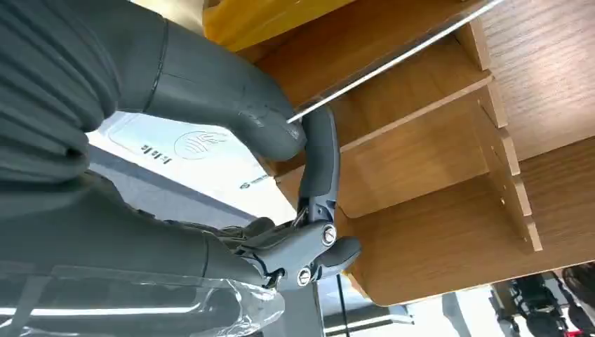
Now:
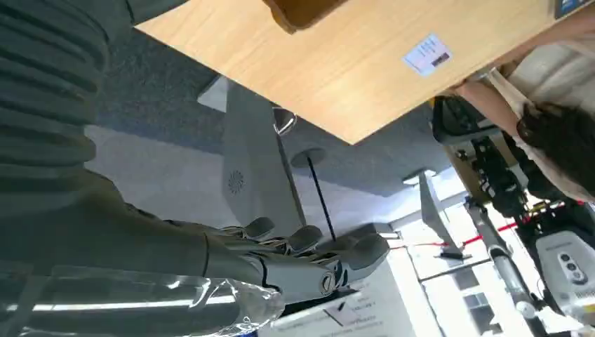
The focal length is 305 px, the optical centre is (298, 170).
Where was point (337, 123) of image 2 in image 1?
hidden
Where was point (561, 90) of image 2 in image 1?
out of view
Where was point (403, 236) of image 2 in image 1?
[418, 322]
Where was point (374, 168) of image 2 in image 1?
hidden
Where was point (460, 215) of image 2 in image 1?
[484, 311]
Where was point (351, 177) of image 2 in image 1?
hidden
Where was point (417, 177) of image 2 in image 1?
hidden
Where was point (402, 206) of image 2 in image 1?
hidden
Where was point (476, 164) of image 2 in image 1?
hidden
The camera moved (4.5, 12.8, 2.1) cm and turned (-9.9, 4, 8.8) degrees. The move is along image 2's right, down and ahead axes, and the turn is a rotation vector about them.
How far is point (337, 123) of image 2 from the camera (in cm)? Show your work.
Same point in image 1: hidden, so can't triangulate
Estimated depth ≈ 55.3 cm
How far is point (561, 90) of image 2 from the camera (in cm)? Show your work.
Same point in image 1: out of view, so can't triangulate
Estimated depth ≈ 70.9 cm
